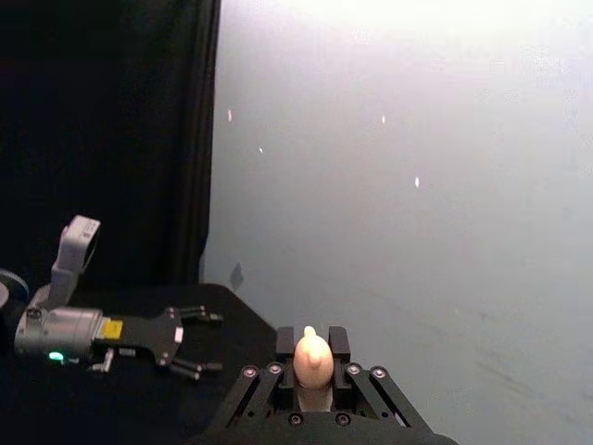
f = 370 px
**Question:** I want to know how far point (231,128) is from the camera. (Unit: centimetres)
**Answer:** 96.0 centimetres, roughly.

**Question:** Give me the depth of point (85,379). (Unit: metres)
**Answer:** Point (85,379) sits about 0.539 metres away.

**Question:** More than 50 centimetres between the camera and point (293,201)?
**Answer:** yes

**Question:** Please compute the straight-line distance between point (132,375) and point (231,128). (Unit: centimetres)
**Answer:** I'd say 63.4 centimetres.

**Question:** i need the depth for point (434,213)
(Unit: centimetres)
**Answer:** I'd estimate 47.9 centimetres.

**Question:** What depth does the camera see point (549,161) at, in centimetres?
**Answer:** I'd say 37.1 centimetres.

